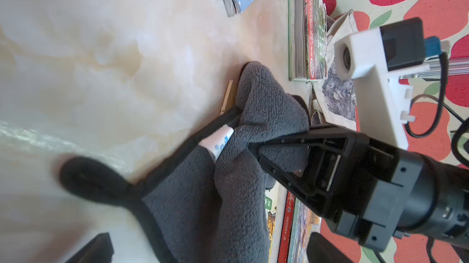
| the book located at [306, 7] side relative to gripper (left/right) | right |
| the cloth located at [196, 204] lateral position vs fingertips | left by 1.0 cm |
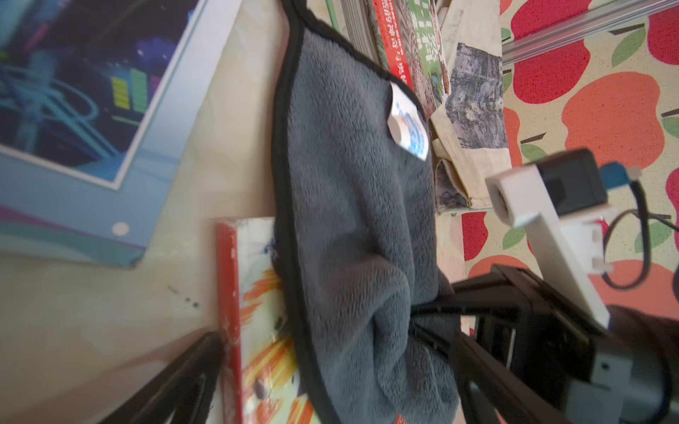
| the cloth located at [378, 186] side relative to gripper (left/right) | right |
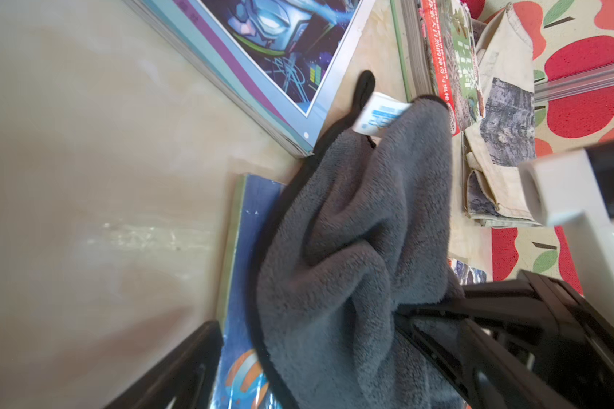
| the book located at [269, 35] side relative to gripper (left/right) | left |
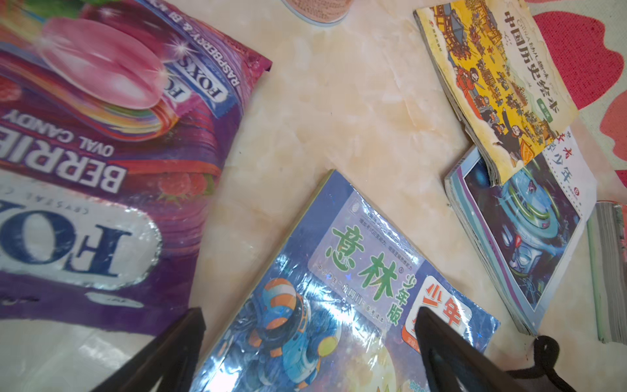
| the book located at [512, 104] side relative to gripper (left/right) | right |
